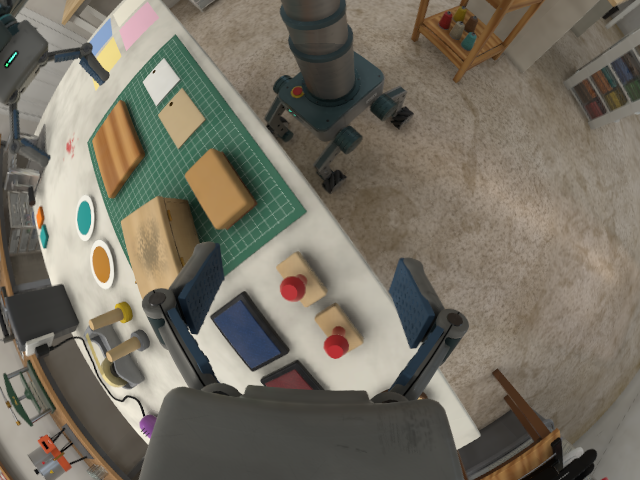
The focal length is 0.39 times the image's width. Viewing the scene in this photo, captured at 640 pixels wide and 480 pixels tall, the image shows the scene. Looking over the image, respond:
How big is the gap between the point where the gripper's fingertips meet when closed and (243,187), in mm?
190

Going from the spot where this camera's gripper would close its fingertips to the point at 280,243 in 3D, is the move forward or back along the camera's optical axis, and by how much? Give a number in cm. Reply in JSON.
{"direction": "forward", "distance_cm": 16.5}

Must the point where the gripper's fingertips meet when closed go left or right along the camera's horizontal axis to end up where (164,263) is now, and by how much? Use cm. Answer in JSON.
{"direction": "left", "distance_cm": 17.8}

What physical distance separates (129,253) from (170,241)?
3.20 inches

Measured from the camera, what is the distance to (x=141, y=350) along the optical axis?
0.336 meters

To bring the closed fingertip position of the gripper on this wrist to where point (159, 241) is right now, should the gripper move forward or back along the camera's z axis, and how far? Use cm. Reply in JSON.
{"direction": "forward", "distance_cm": 12.0}

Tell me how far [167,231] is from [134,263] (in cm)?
7.7

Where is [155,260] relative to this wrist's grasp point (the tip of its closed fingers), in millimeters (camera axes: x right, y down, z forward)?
(-193, 9, 122)

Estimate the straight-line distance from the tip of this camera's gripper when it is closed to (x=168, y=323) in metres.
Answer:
0.078

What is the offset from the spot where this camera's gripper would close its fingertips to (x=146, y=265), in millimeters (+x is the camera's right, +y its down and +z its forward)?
(-211, 16, 125)

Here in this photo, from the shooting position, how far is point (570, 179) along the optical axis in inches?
36.16

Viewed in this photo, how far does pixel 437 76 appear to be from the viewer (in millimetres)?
1011

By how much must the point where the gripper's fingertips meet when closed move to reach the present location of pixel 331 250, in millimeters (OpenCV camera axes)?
(20, -3, 156)

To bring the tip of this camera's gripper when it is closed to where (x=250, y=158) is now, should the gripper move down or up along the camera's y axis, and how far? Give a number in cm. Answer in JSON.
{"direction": "up", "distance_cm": 11.8}

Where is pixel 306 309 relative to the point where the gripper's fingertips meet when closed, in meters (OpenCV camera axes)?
(-0.011, 0.070, 0.166)

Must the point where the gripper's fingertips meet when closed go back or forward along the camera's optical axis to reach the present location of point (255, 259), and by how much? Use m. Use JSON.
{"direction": "forward", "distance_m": 0.171}

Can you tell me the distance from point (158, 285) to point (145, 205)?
10.0 centimetres

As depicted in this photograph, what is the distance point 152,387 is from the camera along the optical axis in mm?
364

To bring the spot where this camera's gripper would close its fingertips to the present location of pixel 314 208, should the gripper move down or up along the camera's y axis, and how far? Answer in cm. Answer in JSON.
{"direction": "up", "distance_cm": 5.2}

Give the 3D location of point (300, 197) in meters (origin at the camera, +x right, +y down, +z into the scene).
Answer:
(-0.023, -0.050, 0.292)
